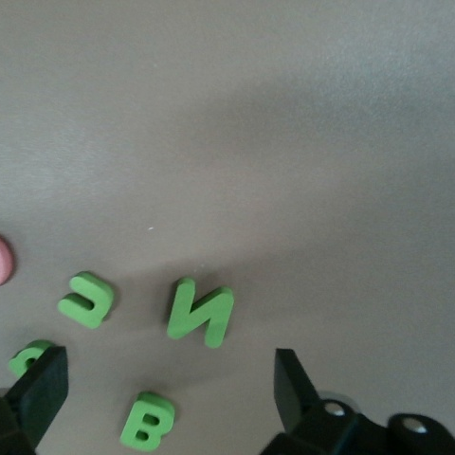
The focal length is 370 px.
Compared with the jaws, is the small green letter at 212,310 on the left or the right? Reply in plain English. My answer: right.
Would the small green letter at 212,310 remain out ahead of the end effector after it moves 2 inches forward? (yes/no) No
